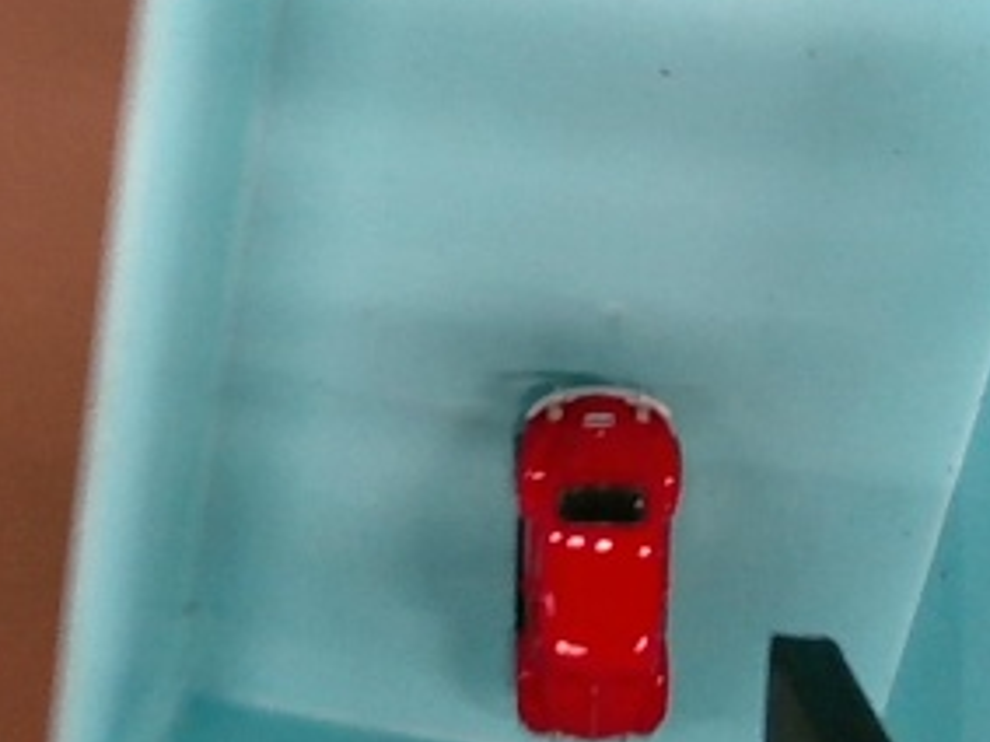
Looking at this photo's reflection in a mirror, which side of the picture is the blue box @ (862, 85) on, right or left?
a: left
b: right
a: left
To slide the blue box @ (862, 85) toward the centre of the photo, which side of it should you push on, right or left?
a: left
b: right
b: right
